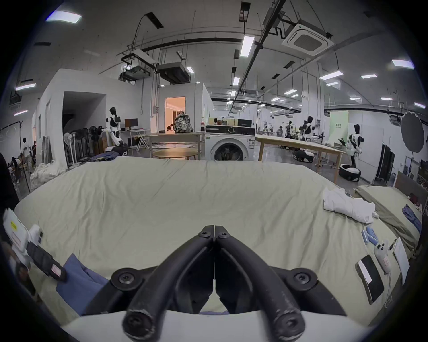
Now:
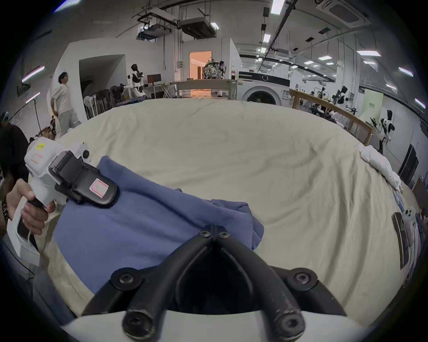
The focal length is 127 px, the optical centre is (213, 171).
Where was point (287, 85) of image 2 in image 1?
[253, 134]
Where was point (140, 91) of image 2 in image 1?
[117, 136]
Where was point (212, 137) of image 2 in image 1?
[168, 233]
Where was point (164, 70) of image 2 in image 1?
[141, 115]
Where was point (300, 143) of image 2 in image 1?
[252, 224]
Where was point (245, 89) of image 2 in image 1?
[213, 142]
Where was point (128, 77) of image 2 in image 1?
[106, 120]
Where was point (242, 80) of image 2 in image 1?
[210, 134]
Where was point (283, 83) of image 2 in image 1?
[248, 132]
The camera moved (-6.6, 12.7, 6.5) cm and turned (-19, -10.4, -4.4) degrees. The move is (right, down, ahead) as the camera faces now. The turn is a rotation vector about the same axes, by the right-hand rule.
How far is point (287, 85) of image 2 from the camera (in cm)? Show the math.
Same point in image 1: (253, 134)
Lens distortion: too large to triangulate
Estimated depth ≈ 100.9 cm
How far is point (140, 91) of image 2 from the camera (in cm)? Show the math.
Same point in image 1: (117, 136)
Lens distortion: too large to triangulate
Estimated depth ≈ 285.1 cm
